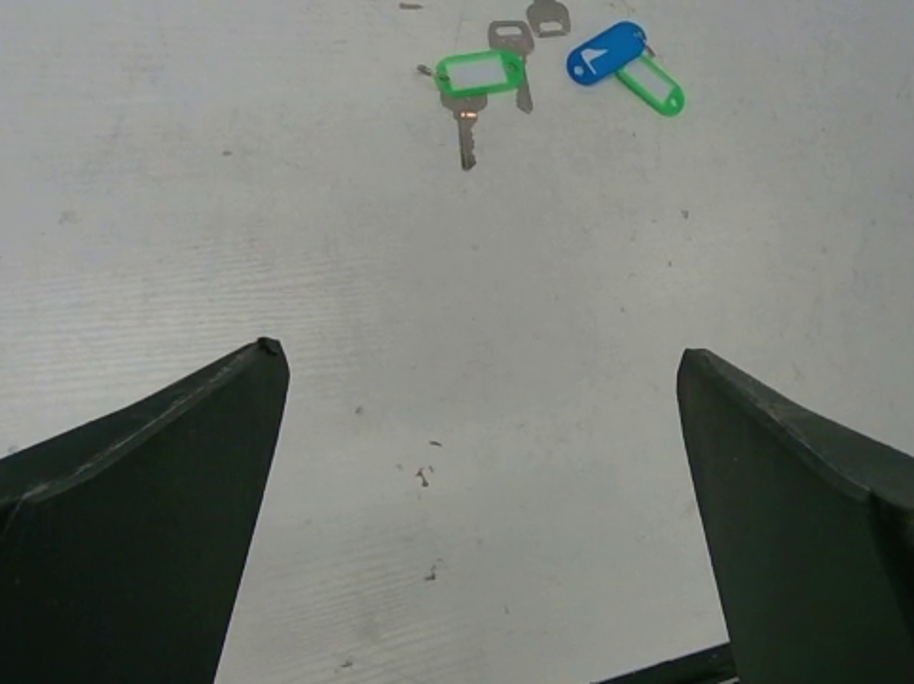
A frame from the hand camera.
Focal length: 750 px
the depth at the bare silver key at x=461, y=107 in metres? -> 0.385 m
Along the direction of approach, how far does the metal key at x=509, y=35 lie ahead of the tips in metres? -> 0.274 m
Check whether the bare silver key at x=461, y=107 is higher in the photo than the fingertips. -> yes
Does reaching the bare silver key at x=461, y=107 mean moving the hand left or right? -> left
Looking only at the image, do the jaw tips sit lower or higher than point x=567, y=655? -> higher
